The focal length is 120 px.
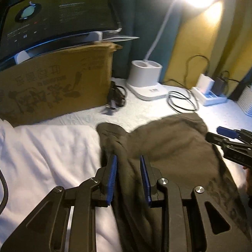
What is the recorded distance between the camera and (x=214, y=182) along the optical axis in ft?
0.466

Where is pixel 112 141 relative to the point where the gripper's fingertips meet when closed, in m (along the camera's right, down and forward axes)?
(-0.020, -0.017, 0.021)

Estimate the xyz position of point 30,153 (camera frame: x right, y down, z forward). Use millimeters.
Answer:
(-121, 35, 112)

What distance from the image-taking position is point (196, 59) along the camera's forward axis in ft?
0.886

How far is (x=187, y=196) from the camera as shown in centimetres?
6.1

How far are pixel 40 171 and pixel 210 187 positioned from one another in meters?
0.247

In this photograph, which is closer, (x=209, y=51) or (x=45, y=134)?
(x=45, y=134)

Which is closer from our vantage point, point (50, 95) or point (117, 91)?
point (50, 95)

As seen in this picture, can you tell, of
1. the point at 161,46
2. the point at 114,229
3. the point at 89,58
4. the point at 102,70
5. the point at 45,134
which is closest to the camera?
the point at 114,229

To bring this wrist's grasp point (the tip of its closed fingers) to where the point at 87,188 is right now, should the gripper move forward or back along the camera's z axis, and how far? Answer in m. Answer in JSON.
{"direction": "back", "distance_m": 0.062}

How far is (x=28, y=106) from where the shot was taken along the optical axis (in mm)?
162

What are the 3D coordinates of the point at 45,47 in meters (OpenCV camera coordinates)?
(-0.132, -0.128, 0.127)

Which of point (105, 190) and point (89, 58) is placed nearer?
point (105, 190)

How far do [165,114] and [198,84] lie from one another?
0.201m

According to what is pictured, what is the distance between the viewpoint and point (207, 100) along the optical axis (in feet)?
1.001

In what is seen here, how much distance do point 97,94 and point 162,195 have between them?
206 mm

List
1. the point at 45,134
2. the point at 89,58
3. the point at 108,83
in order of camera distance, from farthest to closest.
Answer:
the point at 108,83
the point at 89,58
the point at 45,134

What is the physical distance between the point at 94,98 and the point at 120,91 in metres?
0.072

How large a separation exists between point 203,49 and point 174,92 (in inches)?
6.75

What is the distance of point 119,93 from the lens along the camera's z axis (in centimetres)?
26.5

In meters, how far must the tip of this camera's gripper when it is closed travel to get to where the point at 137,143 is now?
0.047

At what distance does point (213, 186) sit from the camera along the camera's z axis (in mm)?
137

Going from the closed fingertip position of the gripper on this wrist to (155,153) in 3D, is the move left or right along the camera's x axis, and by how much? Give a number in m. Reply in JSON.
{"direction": "right", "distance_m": 0.042}

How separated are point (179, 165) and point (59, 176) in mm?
168

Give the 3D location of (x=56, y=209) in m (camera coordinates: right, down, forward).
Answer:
(-0.040, 0.047, 0.047)

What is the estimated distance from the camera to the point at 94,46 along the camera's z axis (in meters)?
0.150

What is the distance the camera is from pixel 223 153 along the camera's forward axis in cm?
13.5
